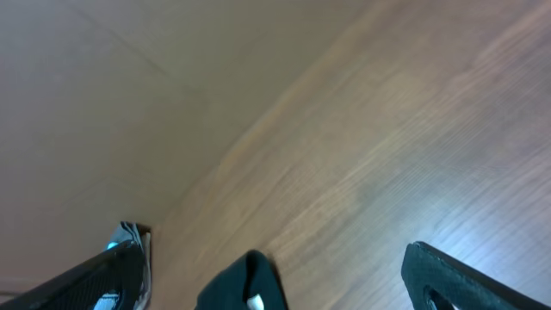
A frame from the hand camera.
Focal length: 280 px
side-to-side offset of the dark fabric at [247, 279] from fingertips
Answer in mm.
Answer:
Left by 47 millimetres.
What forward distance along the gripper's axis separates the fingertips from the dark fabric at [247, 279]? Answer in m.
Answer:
~0.283 metres.
